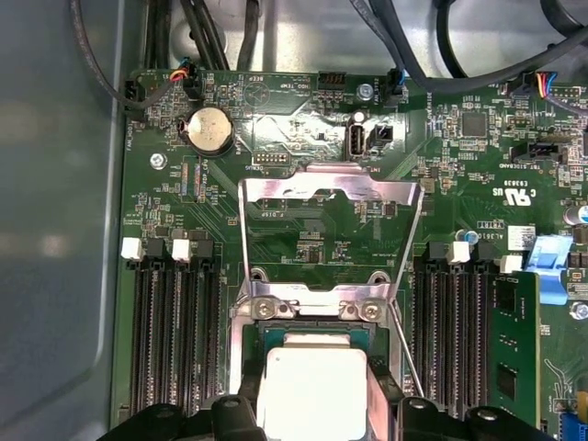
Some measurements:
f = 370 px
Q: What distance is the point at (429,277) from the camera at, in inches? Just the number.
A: 6
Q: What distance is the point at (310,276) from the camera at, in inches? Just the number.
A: 6
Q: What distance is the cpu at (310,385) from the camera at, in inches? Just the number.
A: 6
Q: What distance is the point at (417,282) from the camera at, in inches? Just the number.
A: 6
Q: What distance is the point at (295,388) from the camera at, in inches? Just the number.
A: 6
